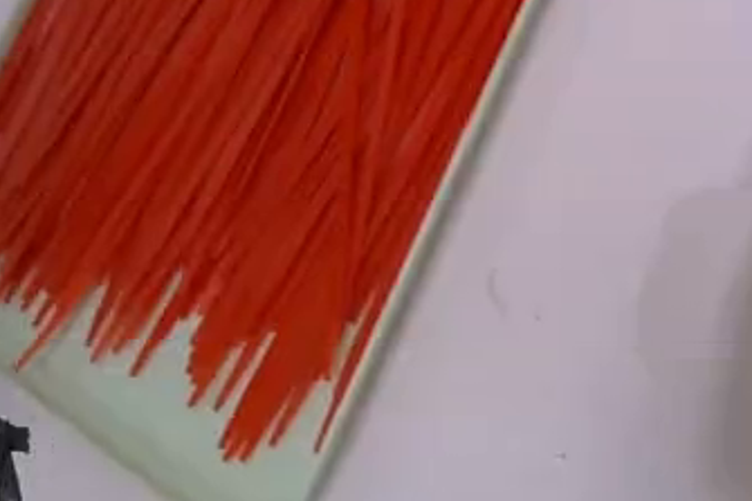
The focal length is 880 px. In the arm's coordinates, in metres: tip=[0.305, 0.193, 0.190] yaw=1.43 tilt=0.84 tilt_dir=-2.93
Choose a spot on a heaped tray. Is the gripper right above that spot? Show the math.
Heaped tray: at (225, 490)
Going straight down, the gripper lands at: (689, 441)
Offset right in the image: about -0.180 m
Offset up in the image: about -0.017 m
Image right, in the arm's axes = (cos(yaw), sin(yaw)) = (cos(1.43), sin(1.43)) = (0.140, 0.990)
Image up, in the arm's axes = (-sin(yaw), cos(yaw)) = (-0.990, 0.140)
Move = offset right * image right + offset up * image up = -0.180 * (0.140, 0.990) + (-0.017) * (-0.990, 0.140) = (-0.008, -0.181) m
Goal = tip + move = (0.305, 0.193) + (-0.008, -0.181) = (0.297, 0.012) m
Length of the move = sqrt((-0.008)^2 + (-0.181)^2) = 0.181 m
Lined up (within 0.02 m)? 0.181 >= 0.02, so no
